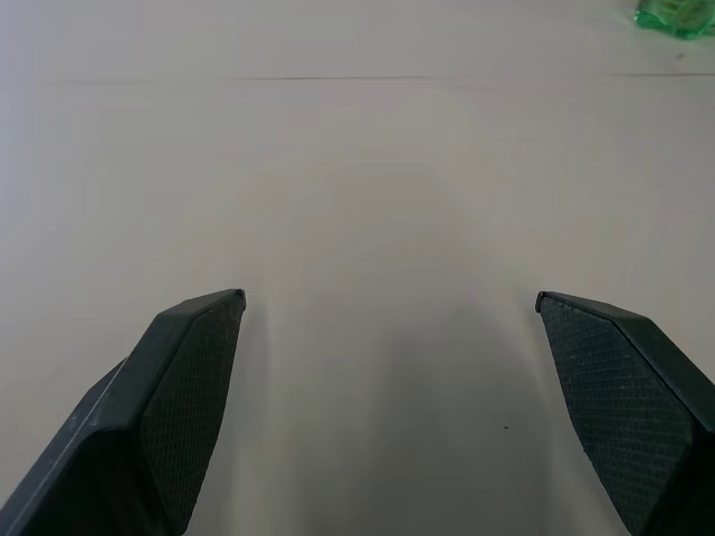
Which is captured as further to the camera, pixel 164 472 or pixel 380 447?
pixel 380 447

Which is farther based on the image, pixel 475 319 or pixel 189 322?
pixel 475 319

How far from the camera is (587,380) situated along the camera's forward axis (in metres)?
0.080

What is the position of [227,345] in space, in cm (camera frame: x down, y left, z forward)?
(1.5, 2.6, 8.9)

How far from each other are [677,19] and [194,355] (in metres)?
0.308

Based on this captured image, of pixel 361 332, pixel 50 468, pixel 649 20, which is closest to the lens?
pixel 50 468

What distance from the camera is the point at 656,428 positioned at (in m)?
0.062

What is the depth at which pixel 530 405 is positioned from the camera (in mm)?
101

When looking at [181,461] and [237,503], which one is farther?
[237,503]

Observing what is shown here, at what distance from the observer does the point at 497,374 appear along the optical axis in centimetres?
10.8

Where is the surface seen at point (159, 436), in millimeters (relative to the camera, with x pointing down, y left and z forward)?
(23, 27, 60)

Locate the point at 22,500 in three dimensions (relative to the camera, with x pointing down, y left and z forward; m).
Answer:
(0.027, 0.039, 0.051)

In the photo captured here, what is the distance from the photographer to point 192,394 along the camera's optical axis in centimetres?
7.1

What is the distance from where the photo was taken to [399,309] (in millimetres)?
123

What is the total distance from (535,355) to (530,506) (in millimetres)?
36

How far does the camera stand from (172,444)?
64 mm

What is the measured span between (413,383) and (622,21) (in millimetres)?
270

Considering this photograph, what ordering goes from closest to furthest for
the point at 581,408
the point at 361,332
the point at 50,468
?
the point at 50,468 < the point at 581,408 < the point at 361,332

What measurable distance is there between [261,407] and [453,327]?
53mm

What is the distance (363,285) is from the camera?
0.127 m

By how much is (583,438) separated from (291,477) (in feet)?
0.195

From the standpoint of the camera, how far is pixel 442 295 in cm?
12.5
